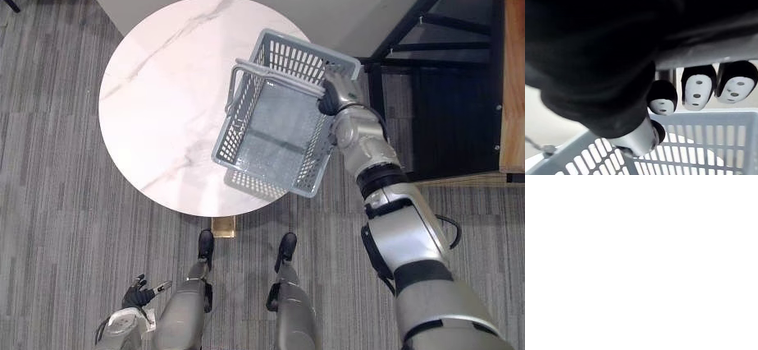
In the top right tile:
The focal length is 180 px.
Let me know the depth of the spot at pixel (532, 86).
7 cm.
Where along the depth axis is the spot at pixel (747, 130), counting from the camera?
Its depth is about 22 cm.
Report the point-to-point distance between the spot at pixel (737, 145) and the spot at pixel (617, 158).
Around 21 cm.
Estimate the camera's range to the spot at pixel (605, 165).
30 cm, roughly.
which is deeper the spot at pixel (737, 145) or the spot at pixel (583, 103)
The spot at pixel (737, 145) is further away.
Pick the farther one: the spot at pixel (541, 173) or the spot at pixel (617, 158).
Farther: the spot at pixel (617, 158)
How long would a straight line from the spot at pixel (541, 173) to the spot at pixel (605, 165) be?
They're about 10 cm apart.
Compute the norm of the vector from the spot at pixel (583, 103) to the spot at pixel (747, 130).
They're about 24 cm apart.
